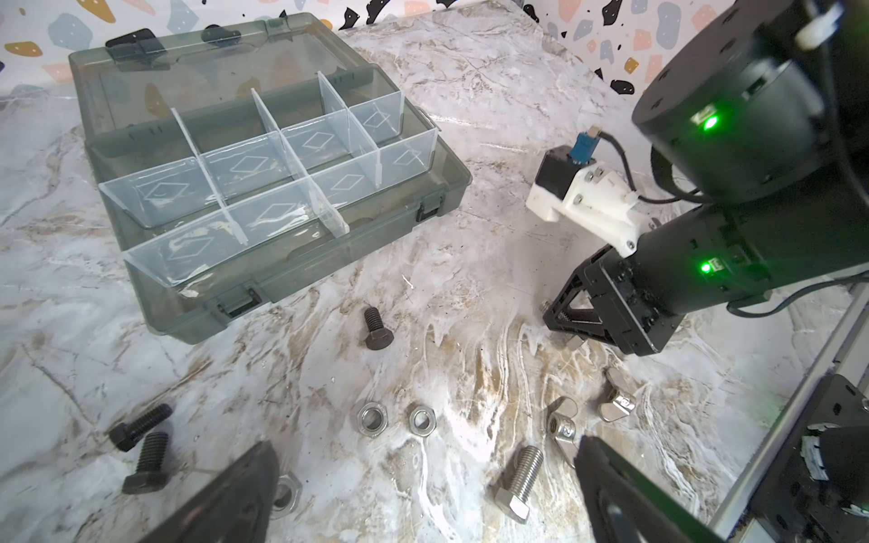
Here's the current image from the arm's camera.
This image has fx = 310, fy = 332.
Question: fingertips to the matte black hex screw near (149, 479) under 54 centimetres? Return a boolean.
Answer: true

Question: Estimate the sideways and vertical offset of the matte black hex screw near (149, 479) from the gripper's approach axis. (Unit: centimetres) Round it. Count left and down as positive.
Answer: (18, 11)

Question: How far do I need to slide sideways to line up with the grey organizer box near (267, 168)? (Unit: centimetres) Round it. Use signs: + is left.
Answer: 17

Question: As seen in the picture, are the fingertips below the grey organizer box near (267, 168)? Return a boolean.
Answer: true

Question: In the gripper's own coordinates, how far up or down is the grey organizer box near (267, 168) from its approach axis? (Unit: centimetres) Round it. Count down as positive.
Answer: -4

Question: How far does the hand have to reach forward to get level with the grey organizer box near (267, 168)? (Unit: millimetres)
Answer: 266

